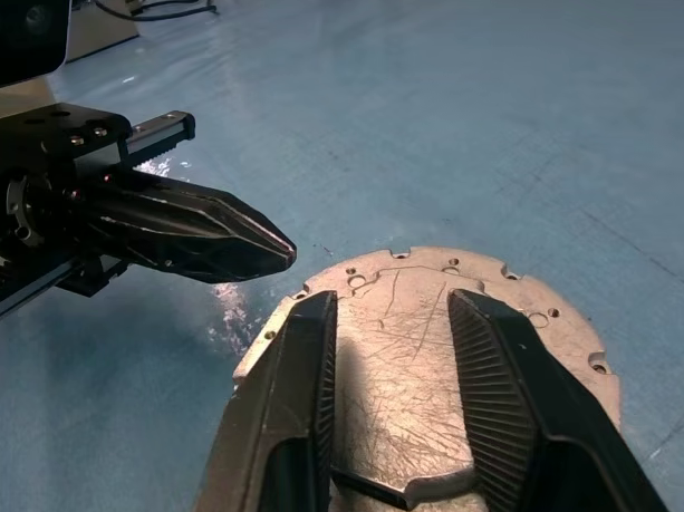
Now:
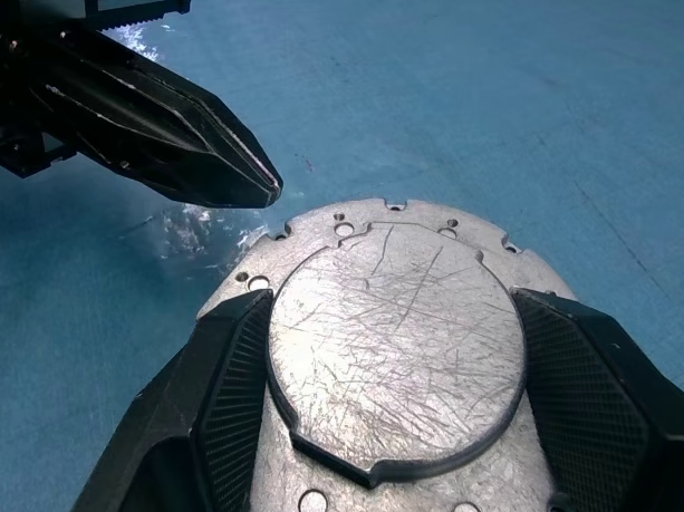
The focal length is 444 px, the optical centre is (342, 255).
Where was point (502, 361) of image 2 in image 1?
hidden
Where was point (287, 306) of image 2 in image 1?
hidden
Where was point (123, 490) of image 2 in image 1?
on the gripper
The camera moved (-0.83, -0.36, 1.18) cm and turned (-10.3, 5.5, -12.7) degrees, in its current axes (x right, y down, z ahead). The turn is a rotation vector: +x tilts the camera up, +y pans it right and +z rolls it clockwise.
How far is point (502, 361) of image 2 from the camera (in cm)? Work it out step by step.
In image 1: hidden, so can't triangulate
Depth by eye ~ 8.8 cm
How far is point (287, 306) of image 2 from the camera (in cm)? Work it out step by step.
In image 1: hidden, so can't triangulate
Depth by eye ~ 9.8 cm
